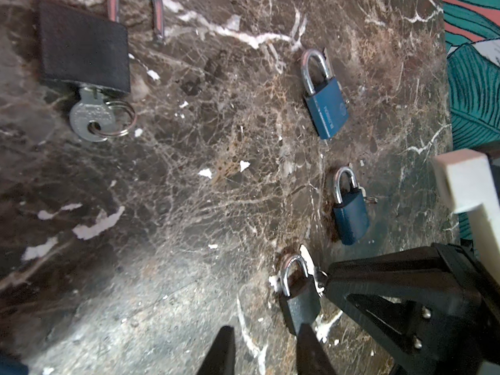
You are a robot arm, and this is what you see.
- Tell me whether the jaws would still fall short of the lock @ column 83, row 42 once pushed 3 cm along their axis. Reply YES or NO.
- YES.
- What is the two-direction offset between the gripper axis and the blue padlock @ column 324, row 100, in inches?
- It's 2.0 in right and 1.9 in up in the gripper's frame.
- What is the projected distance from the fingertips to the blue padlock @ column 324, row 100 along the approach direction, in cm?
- It's 15.2 cm.
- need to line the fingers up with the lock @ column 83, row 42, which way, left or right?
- left
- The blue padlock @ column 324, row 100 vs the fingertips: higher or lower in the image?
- The blue padlock @ column 324, row 100 is higher in the image.
